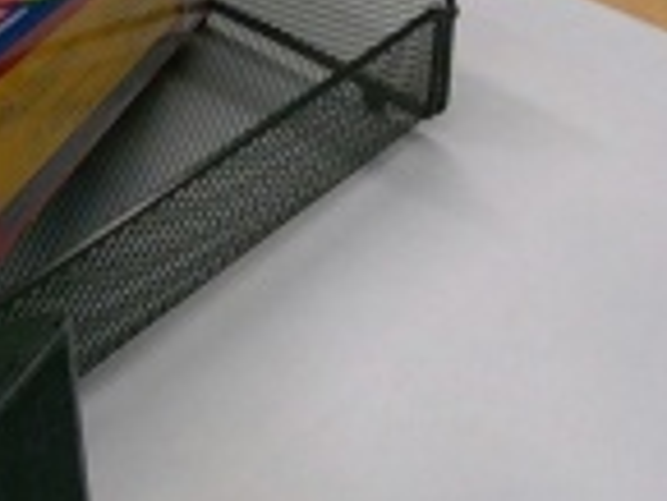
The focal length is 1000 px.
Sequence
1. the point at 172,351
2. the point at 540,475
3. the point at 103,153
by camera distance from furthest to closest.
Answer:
the point at 103,153 → the point at 172,351 → the point at 540,475

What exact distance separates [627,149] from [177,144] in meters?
0.176

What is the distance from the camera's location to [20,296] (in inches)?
10.48

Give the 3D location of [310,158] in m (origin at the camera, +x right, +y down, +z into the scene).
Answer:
(-0.007, -0.031, 0.344)

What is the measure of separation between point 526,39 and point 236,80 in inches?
5.09

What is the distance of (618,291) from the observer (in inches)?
13.20

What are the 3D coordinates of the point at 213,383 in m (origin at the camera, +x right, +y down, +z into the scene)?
(-0.037, 0.042, 0.314)

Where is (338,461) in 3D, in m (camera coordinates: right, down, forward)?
(0.002, 0.062, 0.292)

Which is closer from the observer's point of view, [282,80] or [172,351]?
[172,351]

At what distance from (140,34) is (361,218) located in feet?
0.330

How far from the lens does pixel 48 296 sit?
0.276 m

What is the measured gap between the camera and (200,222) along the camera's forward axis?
315 mm

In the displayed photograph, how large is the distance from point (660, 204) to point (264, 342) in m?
0.156

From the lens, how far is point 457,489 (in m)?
0.283

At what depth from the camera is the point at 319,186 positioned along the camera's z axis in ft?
1.194

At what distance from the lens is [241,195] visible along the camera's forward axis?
12.79 inches

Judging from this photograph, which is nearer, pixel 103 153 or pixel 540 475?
pixel 540 475

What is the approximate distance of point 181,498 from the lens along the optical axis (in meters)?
0.286

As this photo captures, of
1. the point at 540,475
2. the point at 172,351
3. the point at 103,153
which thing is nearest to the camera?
the point at 540,475

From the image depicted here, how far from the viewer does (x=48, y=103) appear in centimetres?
30.0

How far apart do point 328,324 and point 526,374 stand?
0.066m

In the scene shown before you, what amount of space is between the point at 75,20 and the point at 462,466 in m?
0.177

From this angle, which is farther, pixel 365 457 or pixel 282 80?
pixel 282 80
